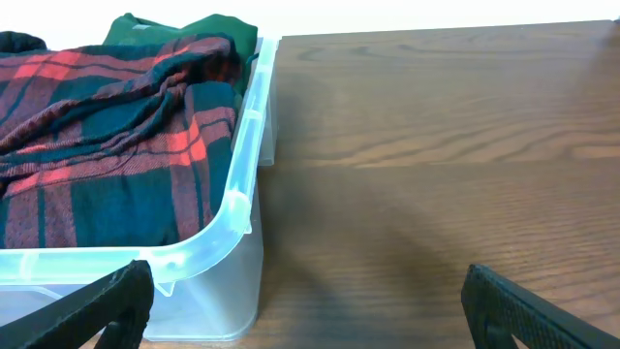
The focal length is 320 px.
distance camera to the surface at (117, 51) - 23 centimeters
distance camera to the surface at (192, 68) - 20 centimeters
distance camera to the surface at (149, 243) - 16 centimeters
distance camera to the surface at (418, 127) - 37 centimeters
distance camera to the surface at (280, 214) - 29 centimeters
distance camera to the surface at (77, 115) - 19 centimeters
